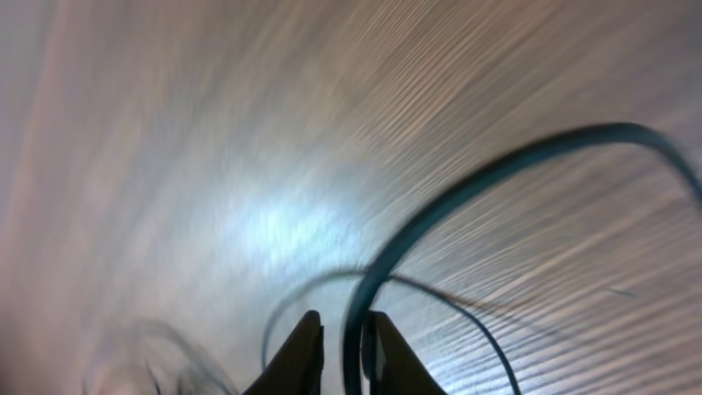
foreground pick, point (558, 211) vs point (507, 368): Point (558, 211)
foreground pick, point (60, 261) vs point (259, 103): Point (259, 103)
foreground pick, point (136, 326) vs point (618, 182): Point (618, 182)
d(point (618, 182), point (558, 211)): 34 mm
